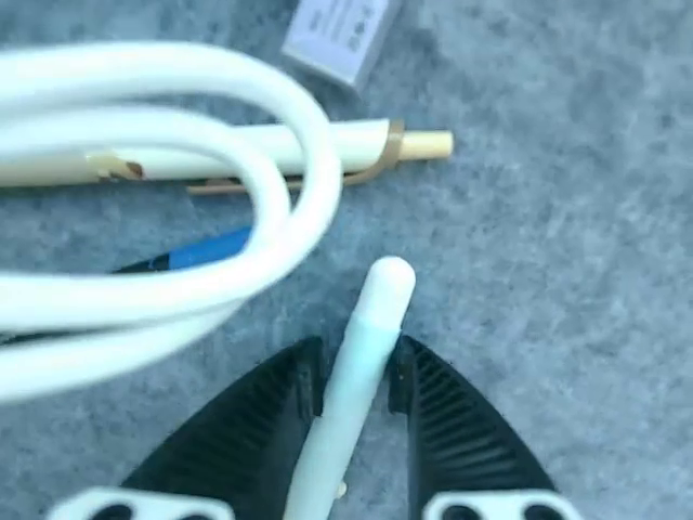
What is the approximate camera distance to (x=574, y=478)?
0.418 feet

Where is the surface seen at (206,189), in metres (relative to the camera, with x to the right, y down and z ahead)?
(-0.034, -0.016, 0.109)

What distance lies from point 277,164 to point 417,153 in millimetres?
30

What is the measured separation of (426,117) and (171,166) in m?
0.056

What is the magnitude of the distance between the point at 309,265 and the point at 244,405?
0.116 ft

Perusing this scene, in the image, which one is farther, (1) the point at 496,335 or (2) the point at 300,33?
(1) the point at 496,335

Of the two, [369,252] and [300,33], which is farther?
[369,252]

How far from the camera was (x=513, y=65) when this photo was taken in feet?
0.346

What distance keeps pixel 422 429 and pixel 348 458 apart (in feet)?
0.106

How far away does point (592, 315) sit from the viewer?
11.7cm

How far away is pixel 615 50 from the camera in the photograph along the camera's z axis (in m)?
0.104

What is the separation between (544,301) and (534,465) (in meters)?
0.043

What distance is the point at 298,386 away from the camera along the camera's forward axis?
4.18 inches

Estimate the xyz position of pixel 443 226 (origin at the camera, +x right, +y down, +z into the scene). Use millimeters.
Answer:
(20, -8, 114)

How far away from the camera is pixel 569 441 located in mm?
125

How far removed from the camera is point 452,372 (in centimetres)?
10.8

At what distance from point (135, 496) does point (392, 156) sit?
7.6cm

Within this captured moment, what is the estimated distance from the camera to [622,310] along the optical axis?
4.57 inches

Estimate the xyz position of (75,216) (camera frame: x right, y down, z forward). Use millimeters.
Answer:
(-68, -11, 117)

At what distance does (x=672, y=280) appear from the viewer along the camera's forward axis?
0.375ft
